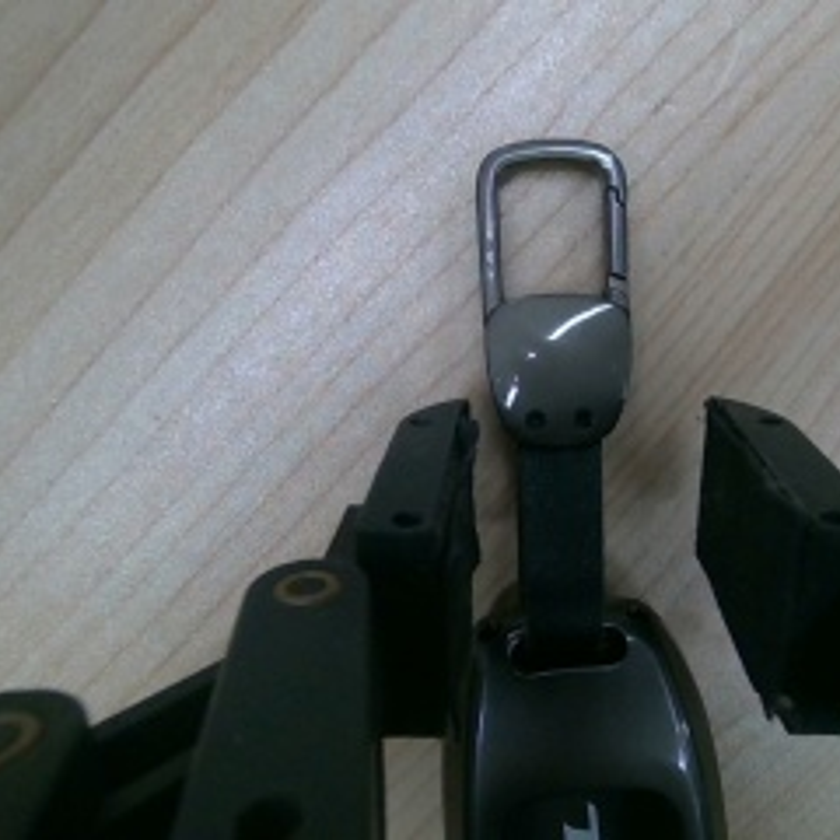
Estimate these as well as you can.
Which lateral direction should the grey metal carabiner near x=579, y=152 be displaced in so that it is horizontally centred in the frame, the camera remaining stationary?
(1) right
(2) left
(2)
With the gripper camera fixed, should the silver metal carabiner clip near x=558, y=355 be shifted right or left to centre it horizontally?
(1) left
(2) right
(1)
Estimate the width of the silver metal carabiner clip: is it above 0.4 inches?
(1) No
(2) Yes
(2)
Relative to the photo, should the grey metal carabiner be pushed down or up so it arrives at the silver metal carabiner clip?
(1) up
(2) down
(2)
